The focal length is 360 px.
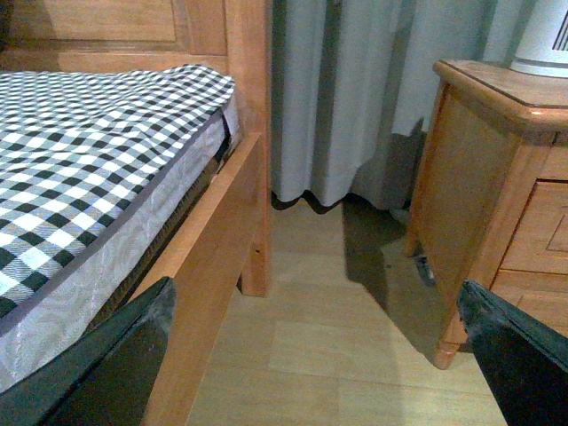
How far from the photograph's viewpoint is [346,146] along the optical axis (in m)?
1.01

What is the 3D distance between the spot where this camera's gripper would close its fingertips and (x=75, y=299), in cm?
16.3

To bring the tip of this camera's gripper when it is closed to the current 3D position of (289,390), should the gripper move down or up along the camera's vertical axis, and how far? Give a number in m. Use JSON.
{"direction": "down", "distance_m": 0.279}

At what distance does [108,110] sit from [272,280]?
1.845 feet

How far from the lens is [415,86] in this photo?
883 mm

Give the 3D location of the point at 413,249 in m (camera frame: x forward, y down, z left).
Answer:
(0.930, 0.084, -0.340)

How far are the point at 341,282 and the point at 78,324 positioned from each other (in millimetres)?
694

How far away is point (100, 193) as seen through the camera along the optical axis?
23.8cm

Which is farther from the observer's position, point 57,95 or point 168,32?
point 168,32

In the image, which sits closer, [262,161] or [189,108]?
[189,108]

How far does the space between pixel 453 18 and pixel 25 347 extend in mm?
977

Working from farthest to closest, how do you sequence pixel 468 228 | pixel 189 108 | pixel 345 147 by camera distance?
pixel 345 147 > pixel 468 228 > pixel 189 108

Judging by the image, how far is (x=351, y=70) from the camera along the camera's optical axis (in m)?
0.88

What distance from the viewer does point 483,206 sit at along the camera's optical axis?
50.3 cm

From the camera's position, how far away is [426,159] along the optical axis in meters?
0.78

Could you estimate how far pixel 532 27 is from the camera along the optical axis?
574 mm

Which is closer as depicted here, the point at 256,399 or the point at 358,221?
the point at 256,399

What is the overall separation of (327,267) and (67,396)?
0.84 meters

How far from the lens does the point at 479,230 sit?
0.51m

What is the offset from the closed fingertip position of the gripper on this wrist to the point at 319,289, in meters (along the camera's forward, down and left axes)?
(0.720, 0.145, -0.073)

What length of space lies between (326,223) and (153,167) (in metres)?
0.82

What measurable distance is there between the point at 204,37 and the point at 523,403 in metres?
0.60

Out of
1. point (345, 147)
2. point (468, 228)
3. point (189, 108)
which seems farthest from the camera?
point (345, 147)

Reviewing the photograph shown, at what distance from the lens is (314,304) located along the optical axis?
78.1 cm

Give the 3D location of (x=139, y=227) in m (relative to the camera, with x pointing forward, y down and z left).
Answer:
(0.265, 0.007, 0.108)

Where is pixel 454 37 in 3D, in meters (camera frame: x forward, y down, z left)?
(0.831, -0.427, -0.405)

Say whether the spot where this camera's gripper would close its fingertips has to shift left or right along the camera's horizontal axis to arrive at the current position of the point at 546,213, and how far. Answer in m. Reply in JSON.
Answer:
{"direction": "right", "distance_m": 0.345}
